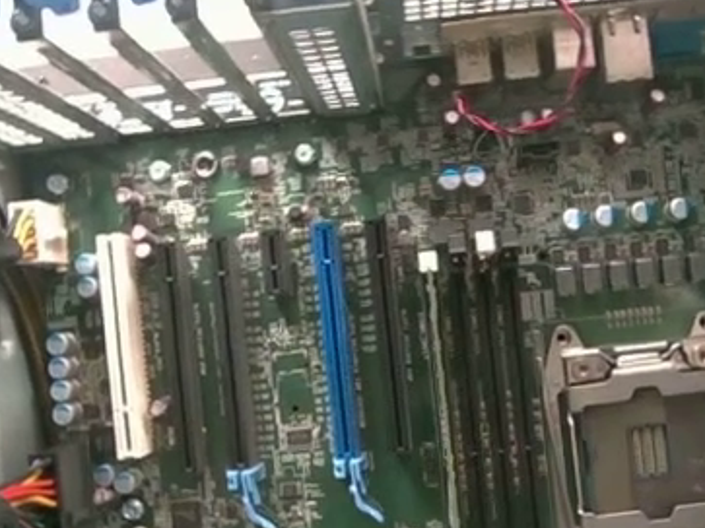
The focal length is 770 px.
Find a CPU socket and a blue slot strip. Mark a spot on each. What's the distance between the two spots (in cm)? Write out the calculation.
CPU socket: pixel (655, 470), depth ~ 29.7 cm
Blue slot strip: pixel (348, 459), depth ~ 29.2 cm
Gap in the image plane ~ 11.9 cm
Depth gap = 29.7 - 29.2 = 0.5 cm
Distance = sqrt(gap in the image plane**2 + depth gap**2) = sqrt(11.9**2 + 0.5**2) = 11.9 cm
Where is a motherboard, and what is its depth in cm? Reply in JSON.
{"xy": [366, 352], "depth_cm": 30.4}
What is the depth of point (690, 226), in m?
0.302
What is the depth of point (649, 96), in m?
0.303
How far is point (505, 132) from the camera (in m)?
0.301
